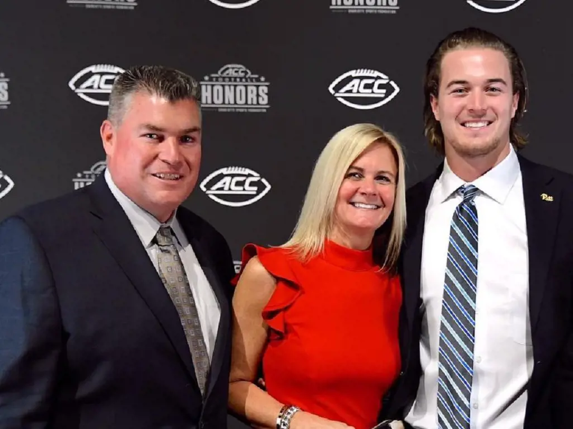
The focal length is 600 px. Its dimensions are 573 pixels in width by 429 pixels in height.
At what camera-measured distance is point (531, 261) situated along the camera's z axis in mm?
2104

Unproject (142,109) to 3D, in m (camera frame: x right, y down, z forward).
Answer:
(-0.44, -0.32, 1.84)

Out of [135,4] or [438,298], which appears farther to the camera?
[135,4]

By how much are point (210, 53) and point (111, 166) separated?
1296 millimetres

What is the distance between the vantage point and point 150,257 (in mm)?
1913

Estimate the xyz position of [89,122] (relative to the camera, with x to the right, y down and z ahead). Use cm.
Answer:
(-99, -46, 302)

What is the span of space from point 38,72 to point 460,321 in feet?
7.54

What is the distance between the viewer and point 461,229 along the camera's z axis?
7.28 feet

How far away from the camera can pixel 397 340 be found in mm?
2219

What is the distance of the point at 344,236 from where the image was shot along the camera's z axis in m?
2.28

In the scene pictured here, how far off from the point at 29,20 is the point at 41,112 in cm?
45

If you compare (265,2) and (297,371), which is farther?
(265,2)

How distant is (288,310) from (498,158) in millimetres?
996

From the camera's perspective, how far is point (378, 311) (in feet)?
7.16

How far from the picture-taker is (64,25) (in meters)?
2.98

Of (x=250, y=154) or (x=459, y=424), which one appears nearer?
(x=459, y=424)

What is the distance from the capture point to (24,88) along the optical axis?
2976 mm

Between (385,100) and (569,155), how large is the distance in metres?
0.99

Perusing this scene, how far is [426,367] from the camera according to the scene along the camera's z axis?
219 cm

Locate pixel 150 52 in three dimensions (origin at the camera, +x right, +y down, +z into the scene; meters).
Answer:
(-0.67, -0.81, 3.00)

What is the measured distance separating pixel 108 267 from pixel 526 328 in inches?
55.9
